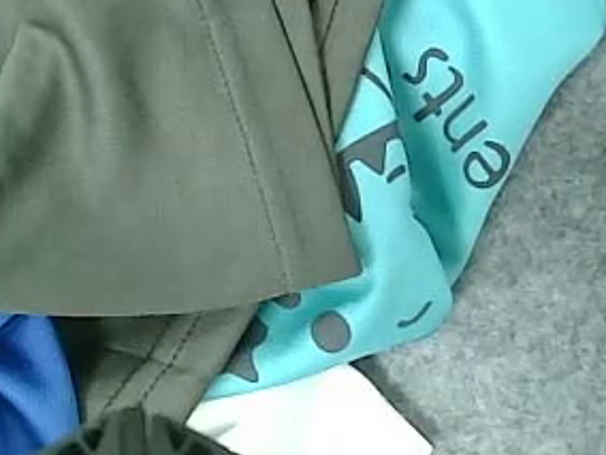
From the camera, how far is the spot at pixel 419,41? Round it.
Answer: About 27 centimetres.
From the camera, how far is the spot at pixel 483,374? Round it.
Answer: About 28 centimetres.
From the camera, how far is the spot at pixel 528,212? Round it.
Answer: About 28 centimetres.
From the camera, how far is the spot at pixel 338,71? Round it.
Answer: About 25 centimetres.
